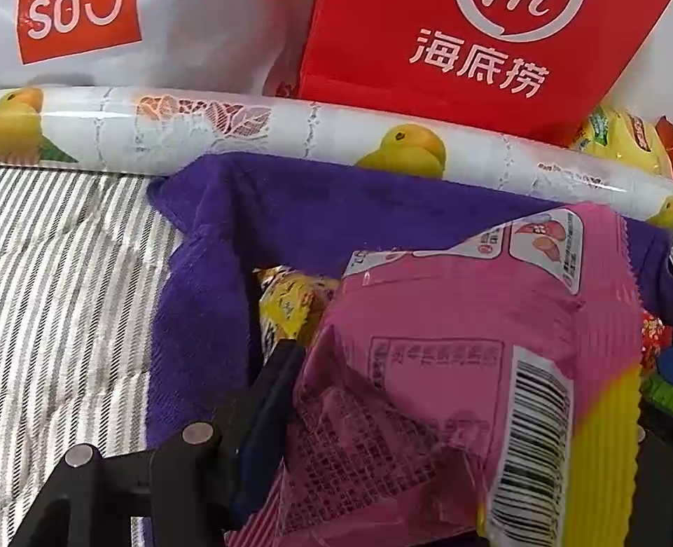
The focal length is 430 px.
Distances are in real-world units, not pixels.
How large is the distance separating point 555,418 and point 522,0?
0.792 ft

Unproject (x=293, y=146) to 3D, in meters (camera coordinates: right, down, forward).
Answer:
(-0.025, -0.068, 0.227)

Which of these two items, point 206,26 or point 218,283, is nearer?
point 218,283

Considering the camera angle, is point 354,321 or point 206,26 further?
point 206,26

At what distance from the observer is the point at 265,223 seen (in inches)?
9.26

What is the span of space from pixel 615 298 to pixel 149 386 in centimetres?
14.9

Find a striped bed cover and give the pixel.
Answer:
(0, 284)

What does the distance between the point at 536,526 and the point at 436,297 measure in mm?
53

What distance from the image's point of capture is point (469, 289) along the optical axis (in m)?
0.09

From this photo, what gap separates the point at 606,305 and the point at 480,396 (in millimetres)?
33

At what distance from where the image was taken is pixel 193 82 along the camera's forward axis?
0.23m

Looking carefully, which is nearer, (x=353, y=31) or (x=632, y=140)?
(x=353, y=31)

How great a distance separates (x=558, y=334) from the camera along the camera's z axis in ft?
0.26

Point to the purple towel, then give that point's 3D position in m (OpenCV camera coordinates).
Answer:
(349, 200), at (0.007, -0.041, 0.243)

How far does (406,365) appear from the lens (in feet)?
0.29

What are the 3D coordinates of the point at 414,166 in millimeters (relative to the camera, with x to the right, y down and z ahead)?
(44, -62, 239)

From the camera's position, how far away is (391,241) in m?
0.26

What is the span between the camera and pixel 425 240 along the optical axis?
10.20 inches

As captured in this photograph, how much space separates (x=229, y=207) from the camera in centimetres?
20.4
